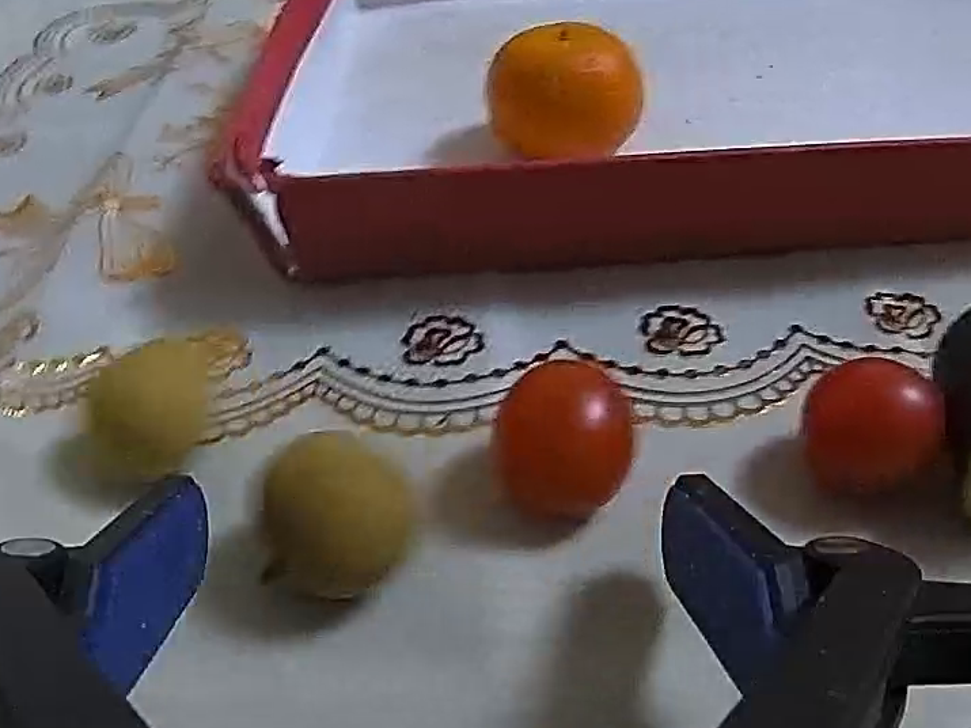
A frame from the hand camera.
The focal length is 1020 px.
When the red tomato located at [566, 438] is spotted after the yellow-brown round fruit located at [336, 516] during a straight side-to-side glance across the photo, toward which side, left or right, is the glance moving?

right

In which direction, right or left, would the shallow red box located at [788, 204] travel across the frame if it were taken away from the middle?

right

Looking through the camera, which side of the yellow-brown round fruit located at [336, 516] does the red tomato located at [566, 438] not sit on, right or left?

left

